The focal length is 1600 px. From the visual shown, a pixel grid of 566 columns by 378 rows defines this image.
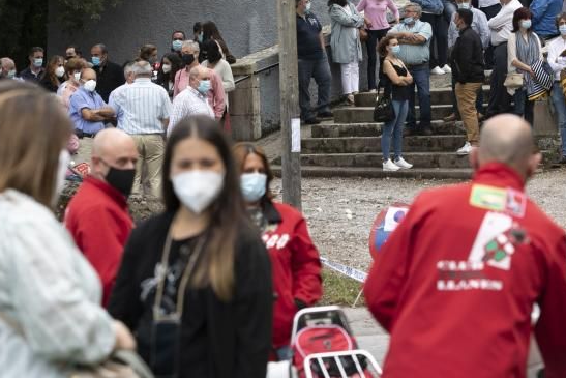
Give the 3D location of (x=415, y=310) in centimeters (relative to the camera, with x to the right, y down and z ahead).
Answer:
(42, 38, 502)

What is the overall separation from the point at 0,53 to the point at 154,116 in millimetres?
20248

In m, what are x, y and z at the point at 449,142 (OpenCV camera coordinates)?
(2.24, -0.62, 21.50)

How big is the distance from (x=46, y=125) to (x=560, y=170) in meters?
16.7

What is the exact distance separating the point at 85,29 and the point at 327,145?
45.4ft

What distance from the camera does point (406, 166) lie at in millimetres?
21129

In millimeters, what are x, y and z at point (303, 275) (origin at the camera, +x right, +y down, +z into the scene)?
(96, 401, 7369)

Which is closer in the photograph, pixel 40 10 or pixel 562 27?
pixel 562 27

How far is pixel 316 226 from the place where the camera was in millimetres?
18402

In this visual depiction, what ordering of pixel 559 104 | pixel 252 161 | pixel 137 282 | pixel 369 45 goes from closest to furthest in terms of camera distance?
pixel 137 282, pixel 252 161, pixel 559 104, pixel 369 45

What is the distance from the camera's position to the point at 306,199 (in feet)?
65.9

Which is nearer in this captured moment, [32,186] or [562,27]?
[32,186]

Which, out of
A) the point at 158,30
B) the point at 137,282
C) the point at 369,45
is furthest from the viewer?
the point at 158,30

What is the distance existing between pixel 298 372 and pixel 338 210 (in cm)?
1279

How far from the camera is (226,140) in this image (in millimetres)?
5087

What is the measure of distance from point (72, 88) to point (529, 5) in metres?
7.12

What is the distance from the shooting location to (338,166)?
2205 centimetres

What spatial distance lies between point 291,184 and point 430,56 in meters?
8.30

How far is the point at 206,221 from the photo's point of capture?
16.4 ft

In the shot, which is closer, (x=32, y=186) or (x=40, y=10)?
(x=32, y=186)

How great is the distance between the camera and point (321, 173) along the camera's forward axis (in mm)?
22003

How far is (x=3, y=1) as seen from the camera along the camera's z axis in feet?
117

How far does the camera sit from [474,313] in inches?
194
